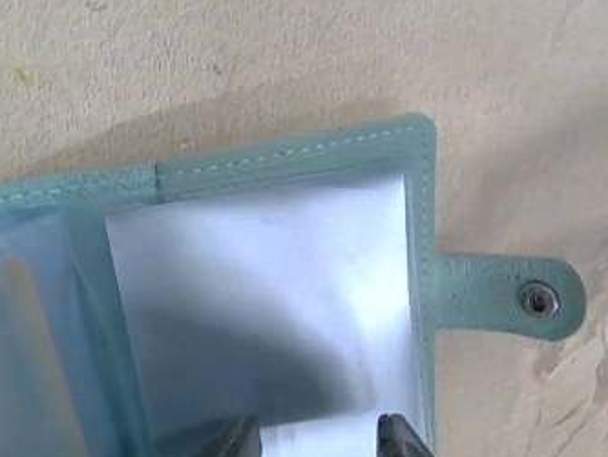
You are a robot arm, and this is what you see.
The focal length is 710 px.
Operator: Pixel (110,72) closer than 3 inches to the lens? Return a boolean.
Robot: false
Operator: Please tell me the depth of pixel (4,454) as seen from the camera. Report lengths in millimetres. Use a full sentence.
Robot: Relative to the camera, pixel (4,454) sits at a depth of 123 millimetres.
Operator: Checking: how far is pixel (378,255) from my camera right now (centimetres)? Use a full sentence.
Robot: The distance between the lens and pixel (378,255) is 15.1 centimetres.
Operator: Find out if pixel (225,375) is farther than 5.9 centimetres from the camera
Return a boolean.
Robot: true
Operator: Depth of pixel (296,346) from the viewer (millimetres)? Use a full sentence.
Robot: The range from the camera to pixel (296,346) is 148 millimetres.
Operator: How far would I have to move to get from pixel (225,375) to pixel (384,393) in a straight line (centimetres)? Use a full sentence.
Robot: The Euclidean distance from pixel (225,375) to pixel (384,393) measures 3.9 centimetres.
